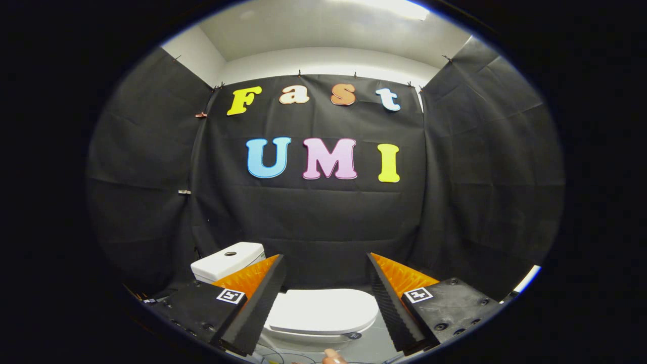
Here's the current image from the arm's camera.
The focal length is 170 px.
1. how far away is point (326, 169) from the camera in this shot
1.02m
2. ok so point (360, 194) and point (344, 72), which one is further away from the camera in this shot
Point (344, 72)
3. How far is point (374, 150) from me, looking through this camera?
1.04m
